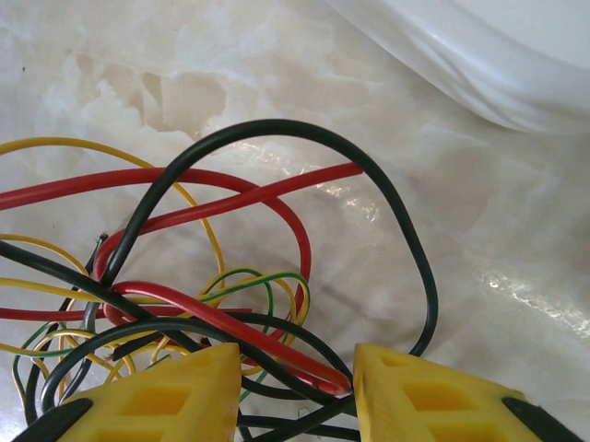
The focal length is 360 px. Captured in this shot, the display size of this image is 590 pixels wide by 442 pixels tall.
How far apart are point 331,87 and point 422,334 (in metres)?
0.087

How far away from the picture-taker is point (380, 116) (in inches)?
4.68

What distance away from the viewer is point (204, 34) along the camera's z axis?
13.7cm

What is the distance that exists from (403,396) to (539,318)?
69 millimetres

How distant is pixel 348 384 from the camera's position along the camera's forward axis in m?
0.102

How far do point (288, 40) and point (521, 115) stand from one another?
0.080 m

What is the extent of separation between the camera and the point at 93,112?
0.154 m

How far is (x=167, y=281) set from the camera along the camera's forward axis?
147 millimetres

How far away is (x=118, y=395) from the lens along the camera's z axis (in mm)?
65

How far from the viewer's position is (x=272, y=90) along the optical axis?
130mm

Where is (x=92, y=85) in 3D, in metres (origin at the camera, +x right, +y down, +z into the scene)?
(-0.087, -0.060, 0.154)

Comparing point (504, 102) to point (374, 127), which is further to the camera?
point (374, 127)

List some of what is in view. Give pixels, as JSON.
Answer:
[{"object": "tray wall", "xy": [498, 64]}]

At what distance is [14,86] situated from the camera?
16.7 cm

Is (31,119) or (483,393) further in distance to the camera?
(31,119)

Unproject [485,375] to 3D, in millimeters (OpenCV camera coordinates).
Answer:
(60, 47, 113)

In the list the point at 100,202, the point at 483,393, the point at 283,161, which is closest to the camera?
the point at 483,393

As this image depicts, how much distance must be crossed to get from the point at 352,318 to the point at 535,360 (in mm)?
56
